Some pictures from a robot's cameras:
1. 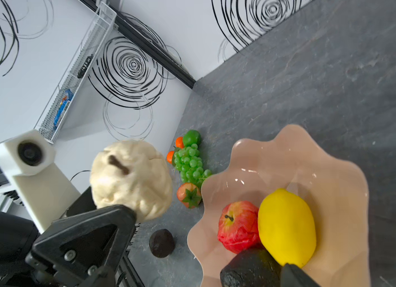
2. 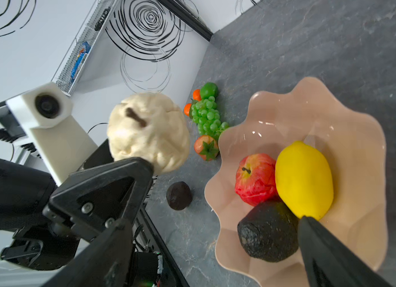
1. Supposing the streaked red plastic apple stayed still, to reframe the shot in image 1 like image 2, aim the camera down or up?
down
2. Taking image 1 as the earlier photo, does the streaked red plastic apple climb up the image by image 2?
yes
